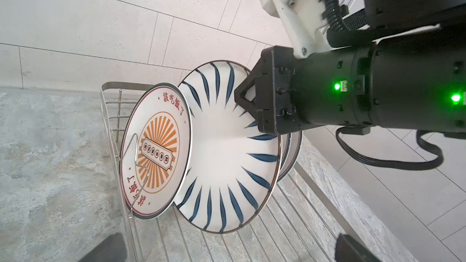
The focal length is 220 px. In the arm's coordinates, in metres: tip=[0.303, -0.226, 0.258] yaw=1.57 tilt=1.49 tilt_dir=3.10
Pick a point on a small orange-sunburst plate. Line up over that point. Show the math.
Small orange-sunburst plate: at (156, 154)
Where the gripper would land: below the image
Offset right in the image ≈ -0.049 m
Offset up in the image ≈ 0.207 m
Image right, in the arm's axes = (cos(yaw), sin(yaw)) = (cos(1.57), sin(1.57)) = (0.001, 1.000)
Image up, in the arm's axes = (-sin(yaw), cos(yaw)) = (-1.000, 0.001)
Move = offset right · image right + offset up · image up = -0.049 · (0.001, 1.000) + 0.207 · (-1.000, 0.001) = (-0.207, -0.049) m
Goal = tip + move = (0.303, -0.226) + (-0.207, -0.049) = (0.096, -0.275) m
Distance to move = √((-0.207)² + (-0.049)²) = 0.213 m
Lined up to begin with (within 0.02 m)? 0.213 ≥ 0.02, so no
